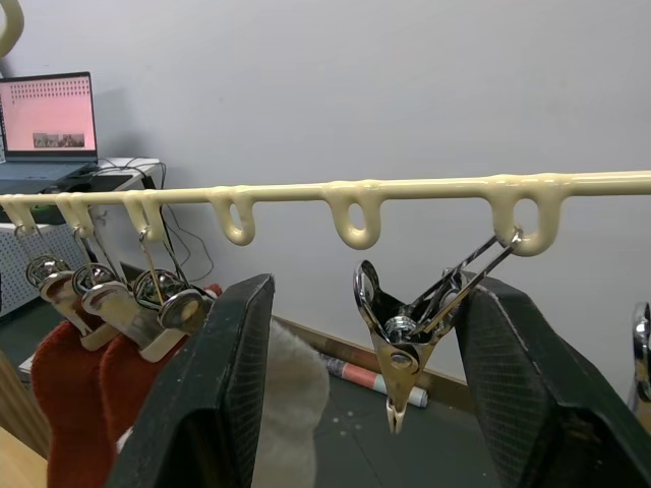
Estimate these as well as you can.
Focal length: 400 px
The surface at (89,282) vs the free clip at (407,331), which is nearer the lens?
the free clip at (407,331)
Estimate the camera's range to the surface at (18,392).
42 cm
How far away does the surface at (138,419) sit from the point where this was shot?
6 cm
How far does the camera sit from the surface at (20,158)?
110 cm
